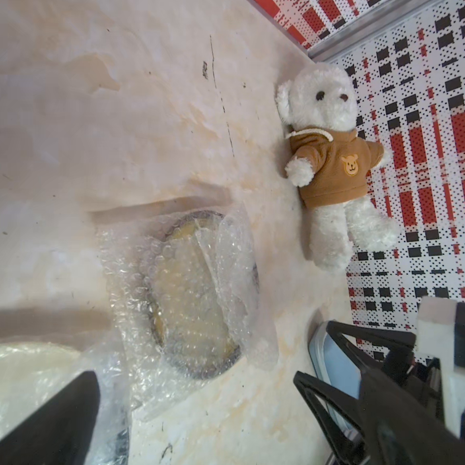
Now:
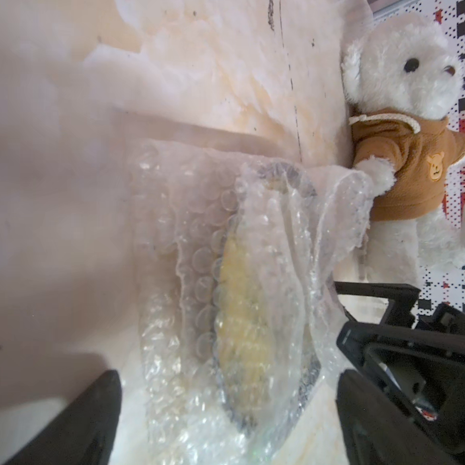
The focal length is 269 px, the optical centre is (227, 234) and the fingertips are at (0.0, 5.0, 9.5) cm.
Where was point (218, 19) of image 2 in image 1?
[164, 74]
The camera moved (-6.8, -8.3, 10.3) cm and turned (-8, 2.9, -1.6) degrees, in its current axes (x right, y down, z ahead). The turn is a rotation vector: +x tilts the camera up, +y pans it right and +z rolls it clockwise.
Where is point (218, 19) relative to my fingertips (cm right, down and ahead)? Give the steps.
Same point in image 1: (164, 74)
Lens distortion: small
Without the rotation = (164, 74) rotated by (8, -2.9, 1.6) degrees = (148, 13)
Disparity in x = 148 - 218 = -70 px
Pixels from centre = 148 - 227 = -79 px
Depth = (focal length × move right - pixels from centre × move ahead) / disparity = (269 × (-6.8) - (-79) × 10.3) / (-70) = (-1829.2 - (-813.7)) / (-70) = -1015.5 / (-70) = 14.5 cm
Right of the camera ≈ -0.5 cm
Down from the camera ≈ -10.9 cm
From the fingertips = (right, down, depth) - fingertips = (-0.5, -10.9, 14.5) - (0.0, 5.0, 9.5) = (-0.5, -15.9, 5.0) cm
Between the fingers? no
